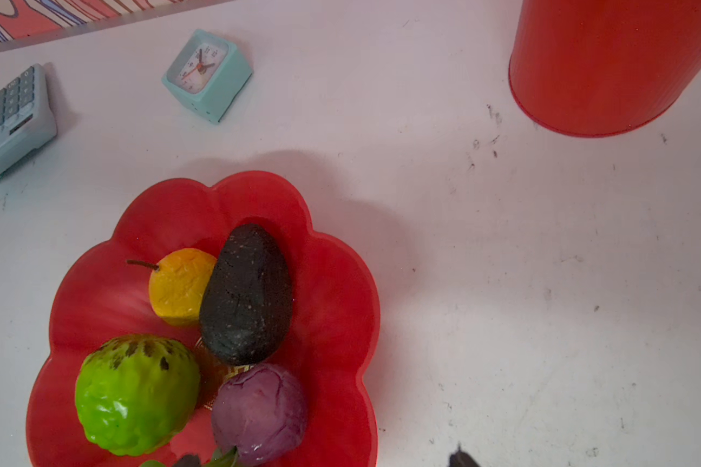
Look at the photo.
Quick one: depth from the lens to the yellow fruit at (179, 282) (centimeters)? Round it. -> About 24 cm
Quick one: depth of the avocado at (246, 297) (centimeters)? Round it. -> About 22 cm
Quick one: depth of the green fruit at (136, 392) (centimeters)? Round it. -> About 21 cm
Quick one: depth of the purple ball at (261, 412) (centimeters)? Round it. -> About 20 cm
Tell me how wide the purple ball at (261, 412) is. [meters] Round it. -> About 0.06 m
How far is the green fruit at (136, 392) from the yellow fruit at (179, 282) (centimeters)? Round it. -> About 7 cm
